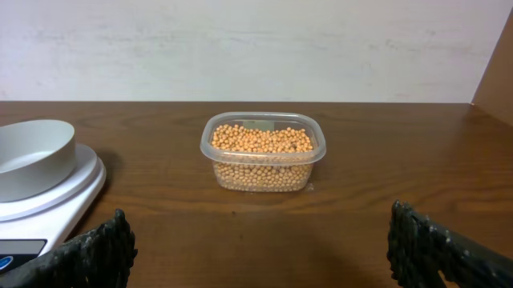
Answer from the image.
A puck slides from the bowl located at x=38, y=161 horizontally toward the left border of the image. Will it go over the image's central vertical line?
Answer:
No.
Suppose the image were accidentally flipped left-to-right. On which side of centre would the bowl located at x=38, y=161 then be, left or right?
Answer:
Right.
